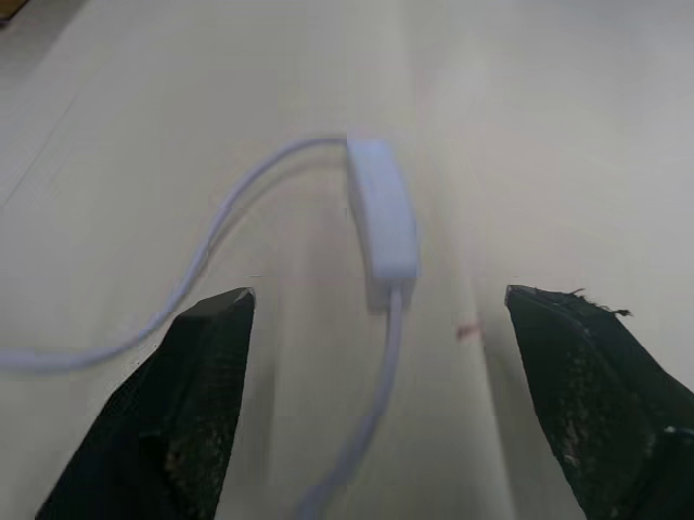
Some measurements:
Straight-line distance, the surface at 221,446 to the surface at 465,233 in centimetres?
9.6 cm
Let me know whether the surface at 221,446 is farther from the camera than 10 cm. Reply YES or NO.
NO
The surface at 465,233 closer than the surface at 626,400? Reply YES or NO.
NO
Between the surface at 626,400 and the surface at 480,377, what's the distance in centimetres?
5.3 cm
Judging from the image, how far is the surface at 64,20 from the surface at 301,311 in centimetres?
31.0 cm
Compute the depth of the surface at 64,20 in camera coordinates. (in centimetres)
29.8 cm
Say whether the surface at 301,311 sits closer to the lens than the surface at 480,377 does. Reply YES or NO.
NO
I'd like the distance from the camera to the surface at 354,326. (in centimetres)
12.8 cm
